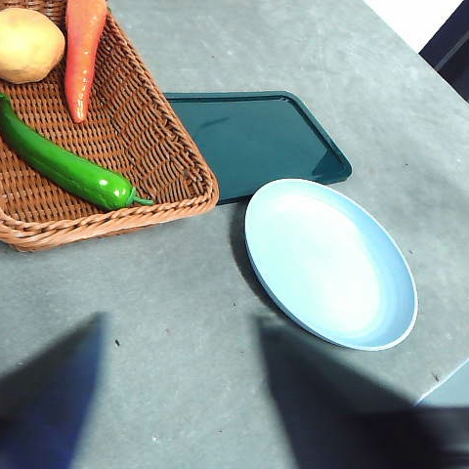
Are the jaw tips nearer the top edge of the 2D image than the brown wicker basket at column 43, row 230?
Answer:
No.
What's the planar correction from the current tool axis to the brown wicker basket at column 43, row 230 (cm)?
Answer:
Left: 9.3cm; down: 2.9cm.
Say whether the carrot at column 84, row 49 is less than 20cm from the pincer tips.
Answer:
No.
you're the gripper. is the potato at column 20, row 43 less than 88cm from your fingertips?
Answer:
Yes.
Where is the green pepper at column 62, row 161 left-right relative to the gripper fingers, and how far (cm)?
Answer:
Left: 9.9cm.
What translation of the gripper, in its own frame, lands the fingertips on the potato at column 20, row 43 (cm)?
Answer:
Left: 14.6cm; up: 9.2cm; forward: 32.9cm.
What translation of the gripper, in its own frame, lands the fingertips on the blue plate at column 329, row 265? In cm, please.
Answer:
Right: 15.6cm; down: 12.5cm; forward: 32.8cm.
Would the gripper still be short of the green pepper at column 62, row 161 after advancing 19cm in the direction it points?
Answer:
Yes.
